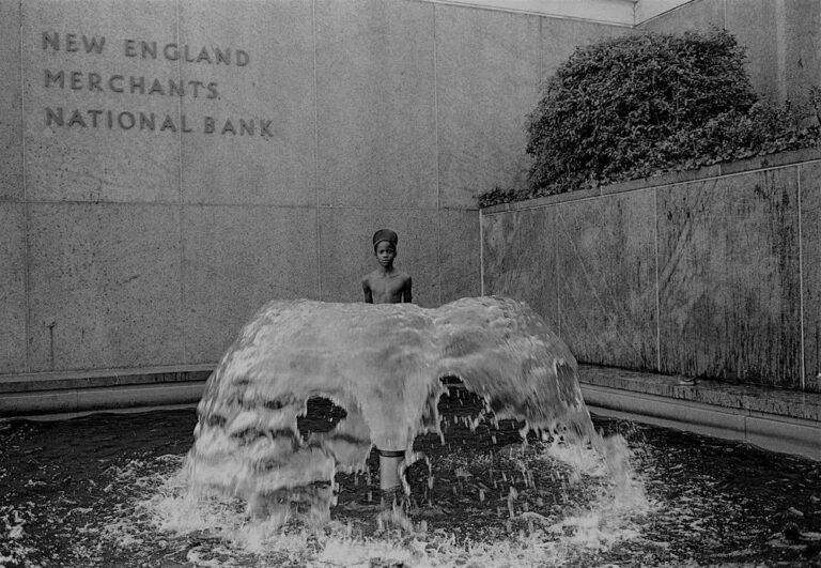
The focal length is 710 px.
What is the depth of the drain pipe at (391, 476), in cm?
409.8
